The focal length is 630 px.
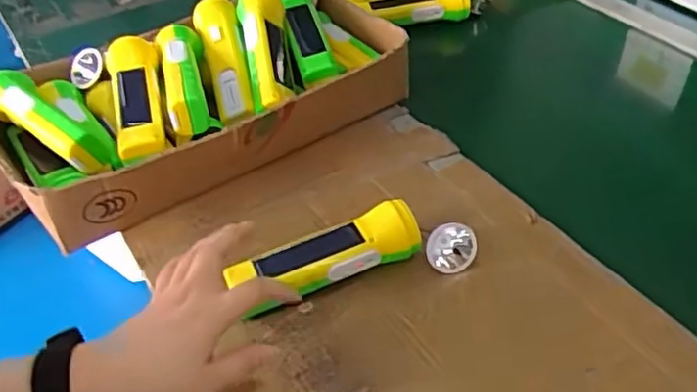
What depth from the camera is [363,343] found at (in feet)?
1.632

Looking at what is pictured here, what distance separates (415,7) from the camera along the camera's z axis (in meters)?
0.860

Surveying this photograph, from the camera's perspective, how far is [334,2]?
77.8 cm

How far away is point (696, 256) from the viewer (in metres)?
1.223

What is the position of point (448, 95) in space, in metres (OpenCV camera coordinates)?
(0.214, -0.213, 1.338)

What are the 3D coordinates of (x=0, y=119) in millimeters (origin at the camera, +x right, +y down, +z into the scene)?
(-344, -76, 635)

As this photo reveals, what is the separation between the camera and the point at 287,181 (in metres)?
0.642

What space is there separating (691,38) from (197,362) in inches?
30.58

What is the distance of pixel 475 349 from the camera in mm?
491

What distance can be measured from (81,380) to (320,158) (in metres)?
0.339

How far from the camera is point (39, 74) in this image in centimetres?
68.2

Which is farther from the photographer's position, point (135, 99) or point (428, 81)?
point (428, 81)

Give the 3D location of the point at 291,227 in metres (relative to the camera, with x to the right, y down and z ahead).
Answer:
(-0.054, 0.030, 0.599)

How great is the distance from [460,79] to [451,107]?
0.071 meters

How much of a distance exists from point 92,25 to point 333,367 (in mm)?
673

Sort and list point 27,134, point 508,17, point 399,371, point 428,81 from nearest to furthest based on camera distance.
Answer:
point 399,371 < point 27,134 < point 508,17 < point 428,81

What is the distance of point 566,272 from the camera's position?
0.541m

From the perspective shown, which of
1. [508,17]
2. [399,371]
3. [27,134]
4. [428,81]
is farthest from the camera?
[428,81]

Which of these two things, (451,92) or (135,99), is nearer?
(135,99)

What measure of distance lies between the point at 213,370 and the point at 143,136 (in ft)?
0.836

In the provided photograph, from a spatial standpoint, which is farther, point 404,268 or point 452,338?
point 404,268

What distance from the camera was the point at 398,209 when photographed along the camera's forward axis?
542mm

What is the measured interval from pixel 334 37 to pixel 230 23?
12.5 cm
